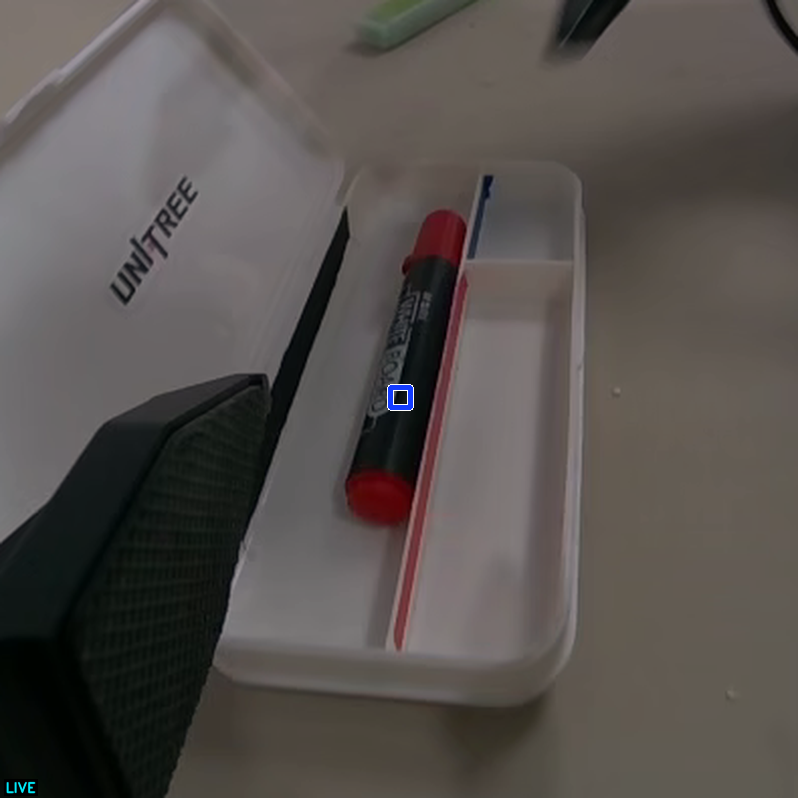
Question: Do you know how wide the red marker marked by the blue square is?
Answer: My estimate is 0.6 inches.

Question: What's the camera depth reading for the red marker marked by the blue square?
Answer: 8.2 inches or so.

